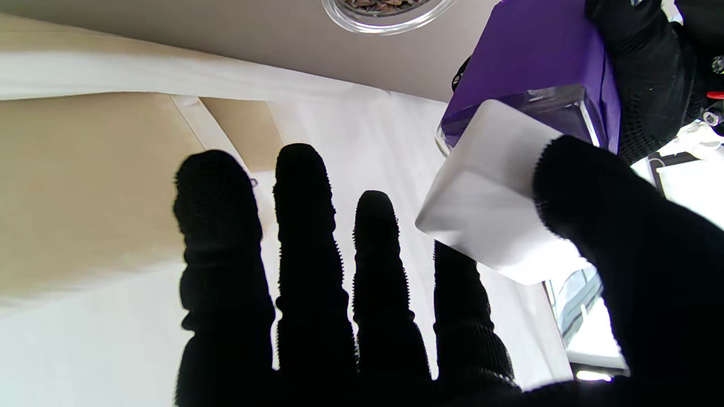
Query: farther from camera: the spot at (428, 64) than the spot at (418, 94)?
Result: no
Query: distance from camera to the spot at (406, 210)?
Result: The z-distance from the camera to the spot at (406, 210) is 0.644 m.
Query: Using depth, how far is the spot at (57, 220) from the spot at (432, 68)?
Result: The estimated distance from the spot at (432, 68) to the spot at (57, 220) is 0.621 m.
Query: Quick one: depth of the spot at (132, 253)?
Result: Along the camera's viewing axis, the spot at (132, 253) is 0.313 m out.
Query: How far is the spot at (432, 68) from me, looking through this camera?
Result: Measured from the camera, the spot at (432, 68) is 0.636 m away.
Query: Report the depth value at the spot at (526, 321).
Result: From where the picture was taken, the spot at (526, 321) is about 0.749 m away.
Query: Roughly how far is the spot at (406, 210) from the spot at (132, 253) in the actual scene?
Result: The vector from the spot at (406, 210) to the spot at (132, 253) has a length of 0.463 m.
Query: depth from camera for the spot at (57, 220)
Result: The spot at (57, 220) appears at a camera distance of 0.285 m.
